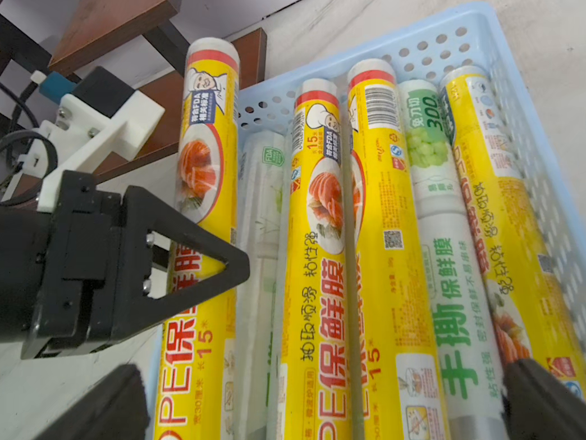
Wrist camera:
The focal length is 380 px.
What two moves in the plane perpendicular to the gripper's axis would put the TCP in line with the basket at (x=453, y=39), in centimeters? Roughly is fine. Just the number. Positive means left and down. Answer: (-10, -4)
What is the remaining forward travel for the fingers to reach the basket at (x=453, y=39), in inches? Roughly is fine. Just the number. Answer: 10
